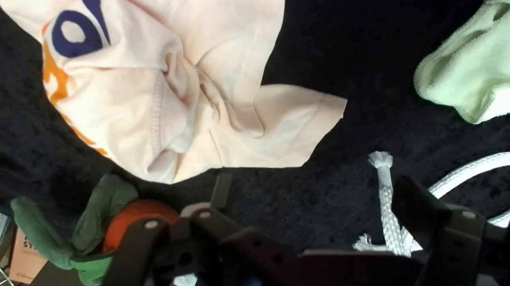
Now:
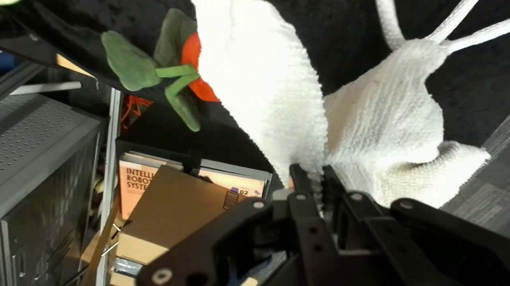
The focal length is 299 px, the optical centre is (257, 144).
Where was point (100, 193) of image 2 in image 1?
out of view
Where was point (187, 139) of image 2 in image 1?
hidden
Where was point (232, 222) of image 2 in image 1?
on the gripper
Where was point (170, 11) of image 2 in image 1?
[103, 180]
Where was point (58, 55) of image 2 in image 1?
out of view
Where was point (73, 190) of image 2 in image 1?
out of view
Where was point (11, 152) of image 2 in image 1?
out of view
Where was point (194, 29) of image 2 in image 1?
[126, 196]
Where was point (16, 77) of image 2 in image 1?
out of view
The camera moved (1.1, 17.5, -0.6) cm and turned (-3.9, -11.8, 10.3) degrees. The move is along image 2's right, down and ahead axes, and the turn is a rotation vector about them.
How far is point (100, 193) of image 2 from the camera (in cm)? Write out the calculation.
Match in image 1: out of view, so can't triangulate
Estimated depth ~ 159.2 cm
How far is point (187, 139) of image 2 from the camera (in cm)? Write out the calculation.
Match in image 1: hidden, so can't triangulate
Estimated depth ~ 95.6 cm
